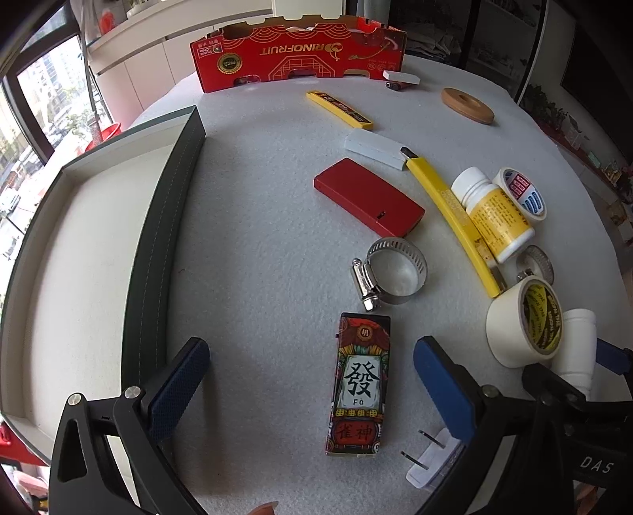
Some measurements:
Query: Please report the distance between the lens and the spot at pixel column 353, row 122. [cm]
Result: 18.9 centimetres.
Query: Give the depth of the spot at pixel column 123, row 367 relative to the camera. [cm]
Result: 7.2 centimetres.
Query: Depth-wise, the spot at pixel column 207, row 119 or the spot at pixel column 104, row 280: which comes first?
Result: The spot at pixel column 104, row 280.
Query: Could you check which is nearer to the camera, the spot at pixel column 391, row 473 or the spot at pixel column 397, row 100?
Result: The spot at pixel column 391, row 473.
